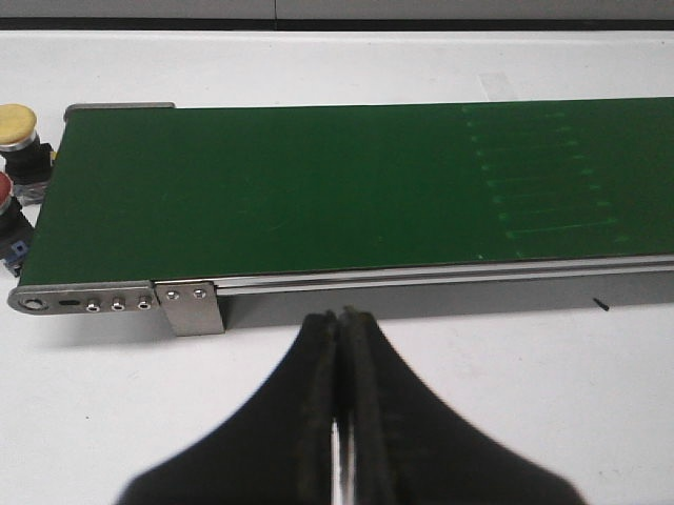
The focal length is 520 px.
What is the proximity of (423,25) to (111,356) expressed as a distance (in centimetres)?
47.2

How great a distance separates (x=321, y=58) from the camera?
0.547 meters

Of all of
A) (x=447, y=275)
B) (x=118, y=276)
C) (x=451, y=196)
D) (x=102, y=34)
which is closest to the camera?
(x=118, y=276)

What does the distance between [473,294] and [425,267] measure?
0.295 ft

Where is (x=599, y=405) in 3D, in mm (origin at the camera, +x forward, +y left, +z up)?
(348, -175, -118)

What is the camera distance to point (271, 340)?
36.1cm

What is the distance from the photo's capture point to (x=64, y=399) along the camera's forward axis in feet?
1.082

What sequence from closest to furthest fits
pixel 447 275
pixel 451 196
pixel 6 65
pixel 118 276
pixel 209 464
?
pixel 209 464
pixel 118 276
pixel 447 275
pixel 451 196
pixel 6 65

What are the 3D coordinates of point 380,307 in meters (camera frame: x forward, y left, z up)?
(0.382, -0.032, -0.058)

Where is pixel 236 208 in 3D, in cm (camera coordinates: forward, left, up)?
(34.0, 6.7, 1.3)

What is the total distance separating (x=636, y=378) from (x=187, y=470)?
38.1 centimetres

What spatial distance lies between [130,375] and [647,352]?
1.178 feet

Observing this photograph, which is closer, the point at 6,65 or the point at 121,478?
the point at 121,478

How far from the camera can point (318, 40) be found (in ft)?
1.853

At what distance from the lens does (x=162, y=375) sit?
0.343 metres

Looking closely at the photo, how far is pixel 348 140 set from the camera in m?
0.382

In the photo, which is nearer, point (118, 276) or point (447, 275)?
point (118, 276)

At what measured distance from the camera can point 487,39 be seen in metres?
0.584

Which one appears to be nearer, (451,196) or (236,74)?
(451,196)

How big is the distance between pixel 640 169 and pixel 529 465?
1.244ft

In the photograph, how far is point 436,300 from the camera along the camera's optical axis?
388mm

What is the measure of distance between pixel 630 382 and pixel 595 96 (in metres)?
0.309

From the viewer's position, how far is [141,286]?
0.988 ft
